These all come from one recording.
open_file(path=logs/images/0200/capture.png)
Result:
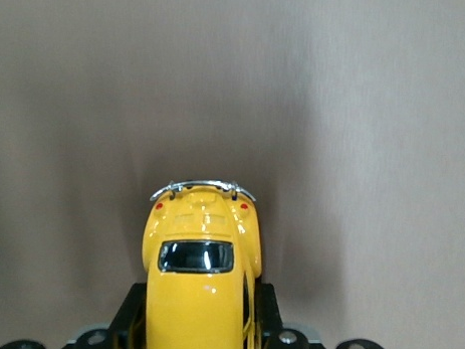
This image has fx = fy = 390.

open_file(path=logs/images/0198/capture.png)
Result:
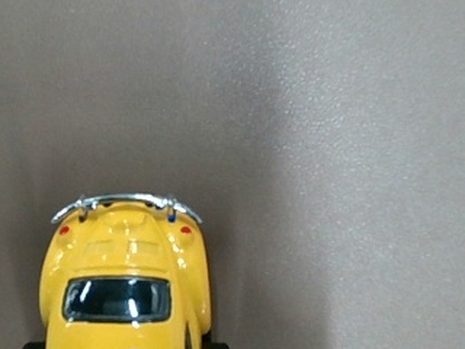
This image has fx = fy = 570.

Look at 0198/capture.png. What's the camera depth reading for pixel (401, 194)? ~16.3cm
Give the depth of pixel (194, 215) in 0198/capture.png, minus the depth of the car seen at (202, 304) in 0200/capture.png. 2.5cm
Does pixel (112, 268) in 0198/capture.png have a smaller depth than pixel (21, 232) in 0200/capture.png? Yes
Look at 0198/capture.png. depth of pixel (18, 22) ~15.3cm
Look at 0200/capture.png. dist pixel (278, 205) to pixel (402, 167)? ~5.0cm
